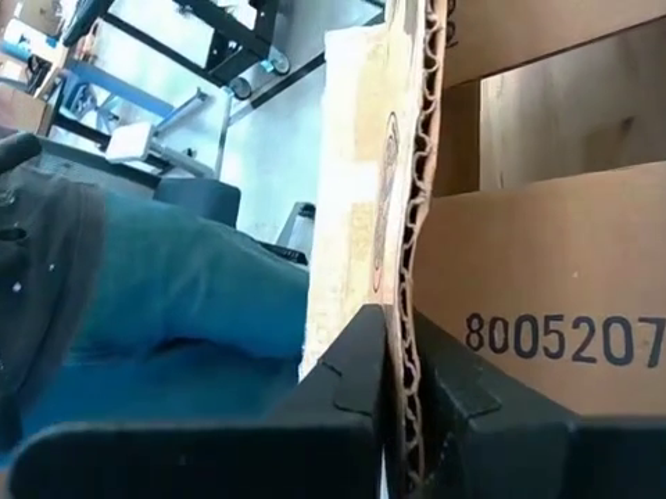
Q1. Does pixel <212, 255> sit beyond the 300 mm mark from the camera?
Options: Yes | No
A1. Yes

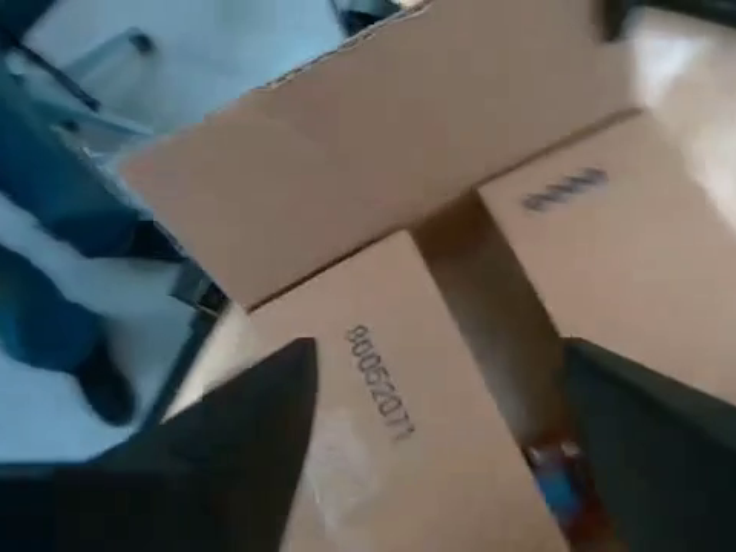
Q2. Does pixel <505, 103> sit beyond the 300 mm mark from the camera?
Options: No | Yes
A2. No

